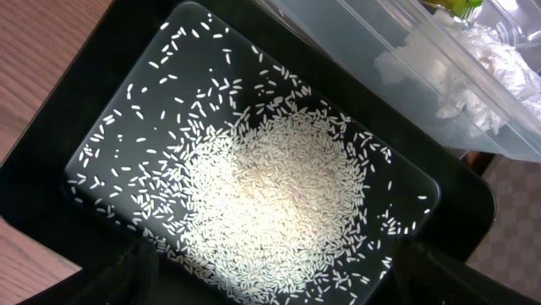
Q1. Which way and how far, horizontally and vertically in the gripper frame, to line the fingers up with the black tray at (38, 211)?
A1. Left 14.8 cm, down 3.7 cm.

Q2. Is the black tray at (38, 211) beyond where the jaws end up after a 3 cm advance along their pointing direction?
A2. Yes.

